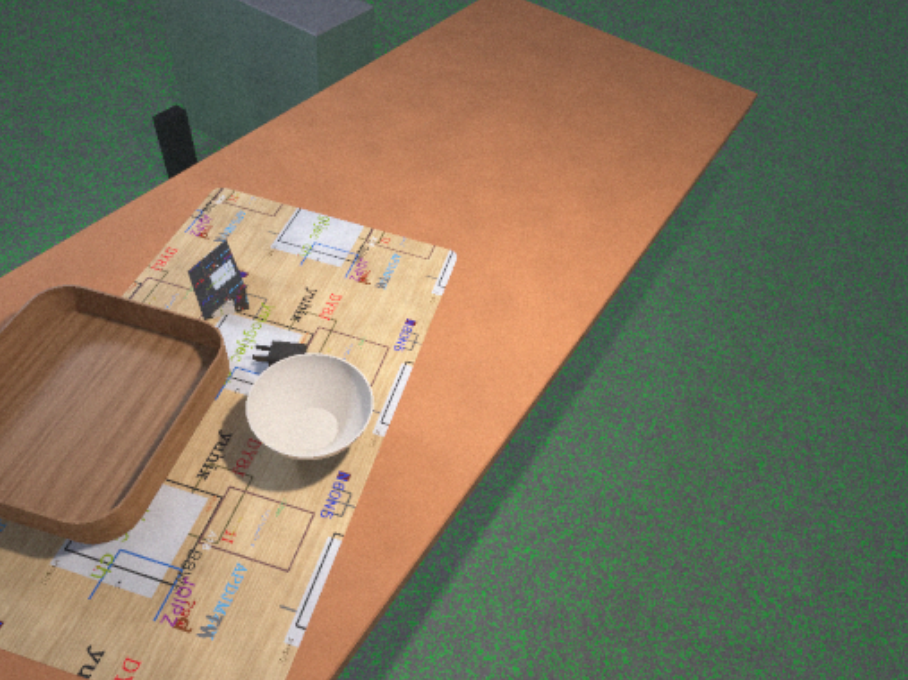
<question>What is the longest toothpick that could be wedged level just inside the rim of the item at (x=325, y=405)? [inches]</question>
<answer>4</answer>
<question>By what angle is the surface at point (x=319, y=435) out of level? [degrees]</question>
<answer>1</answer>
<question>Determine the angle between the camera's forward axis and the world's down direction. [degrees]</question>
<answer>40</answer>
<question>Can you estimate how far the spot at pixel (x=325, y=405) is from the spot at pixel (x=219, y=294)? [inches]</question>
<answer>7</answer>
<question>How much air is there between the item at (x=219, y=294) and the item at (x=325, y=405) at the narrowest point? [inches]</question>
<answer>5</answer>
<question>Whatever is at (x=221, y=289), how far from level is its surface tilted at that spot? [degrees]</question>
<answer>36</answer>
